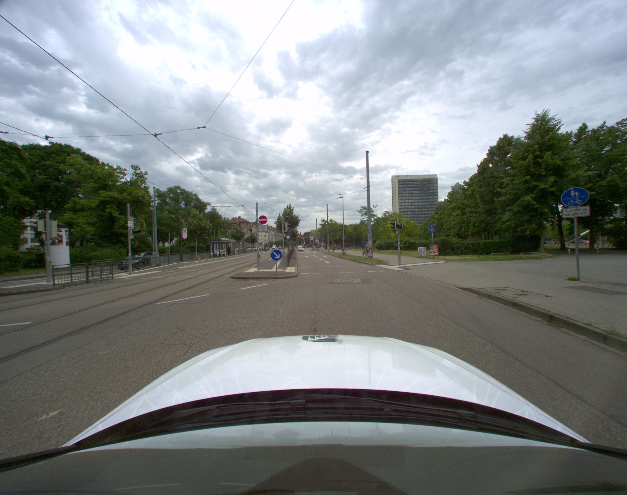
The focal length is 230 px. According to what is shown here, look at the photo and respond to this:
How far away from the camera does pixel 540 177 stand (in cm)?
1976

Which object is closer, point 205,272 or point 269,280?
point 269,280

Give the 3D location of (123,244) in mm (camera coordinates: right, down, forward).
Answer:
(-23403, -161, 28223)

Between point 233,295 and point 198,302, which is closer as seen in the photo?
point 198,302

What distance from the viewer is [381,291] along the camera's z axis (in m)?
8.00

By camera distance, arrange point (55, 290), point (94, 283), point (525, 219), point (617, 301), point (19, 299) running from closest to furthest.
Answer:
point (617, 301)
point (19, 299)
point (55, 290)
point (94, 283)
point (525, 219)

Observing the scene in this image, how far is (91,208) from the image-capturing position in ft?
85.9

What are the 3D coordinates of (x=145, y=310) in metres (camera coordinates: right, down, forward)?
(-4.32, 1.61, 5.90)

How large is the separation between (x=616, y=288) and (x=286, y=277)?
11050 mm

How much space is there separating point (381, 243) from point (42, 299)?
4906 centimetres

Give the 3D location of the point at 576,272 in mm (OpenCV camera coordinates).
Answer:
(10550, 1077, 9578)

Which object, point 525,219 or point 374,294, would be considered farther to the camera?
point 525,219

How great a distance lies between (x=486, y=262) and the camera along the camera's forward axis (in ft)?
50.0

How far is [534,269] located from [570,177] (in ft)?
45.1

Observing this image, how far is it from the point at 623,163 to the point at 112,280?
3717 centimetres

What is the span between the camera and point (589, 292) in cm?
601

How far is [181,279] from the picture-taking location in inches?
476

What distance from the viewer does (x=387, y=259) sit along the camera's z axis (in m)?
22.2

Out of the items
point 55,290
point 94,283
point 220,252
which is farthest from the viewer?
point 220,252

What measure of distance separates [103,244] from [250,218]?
26.1 m

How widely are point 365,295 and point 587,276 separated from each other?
844 centimetres

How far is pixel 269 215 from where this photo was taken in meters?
15.9

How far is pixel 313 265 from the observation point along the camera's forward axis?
62.2ft
